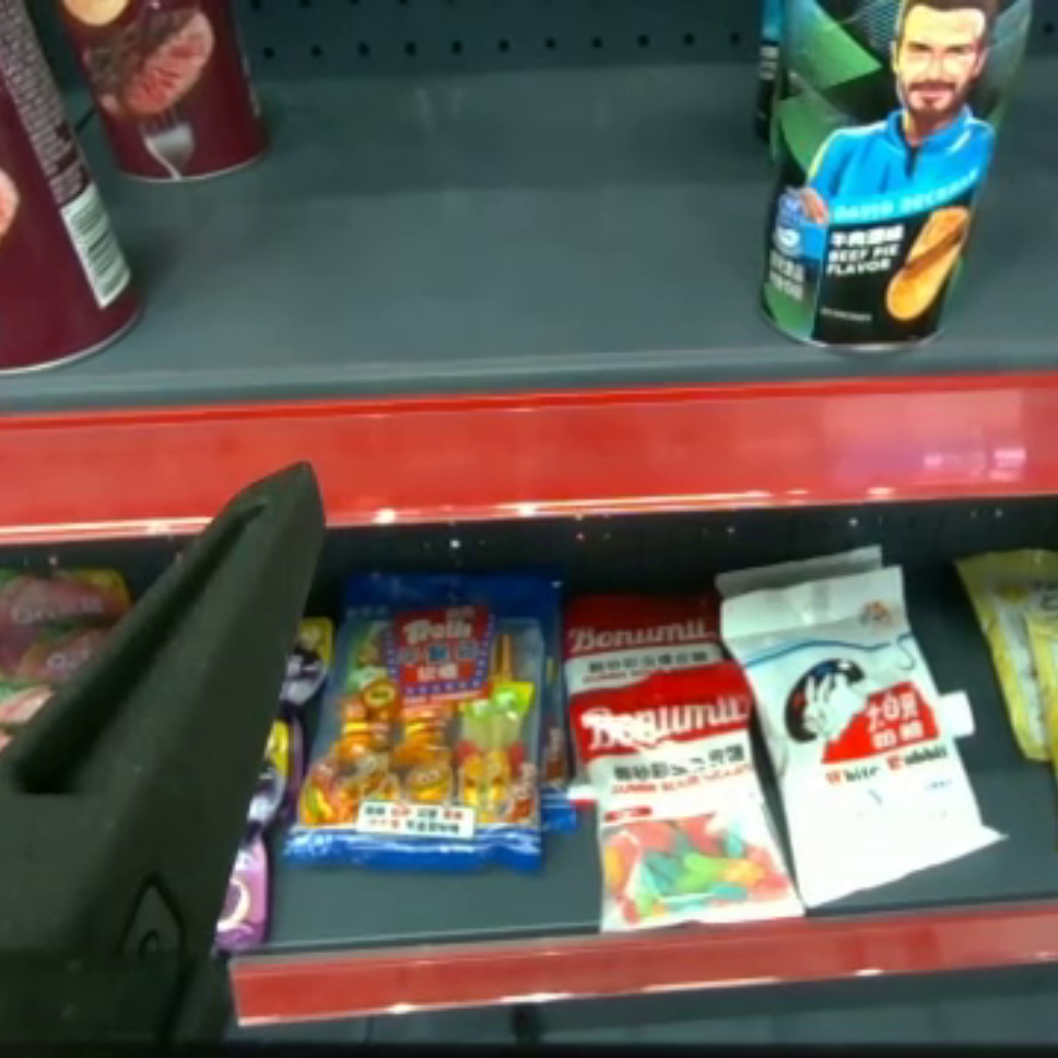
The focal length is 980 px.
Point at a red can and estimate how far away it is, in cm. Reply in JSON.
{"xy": [163, 54], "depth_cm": 38.7}
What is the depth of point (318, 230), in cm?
38.1
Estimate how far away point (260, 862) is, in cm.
60.2
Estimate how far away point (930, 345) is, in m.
0.313
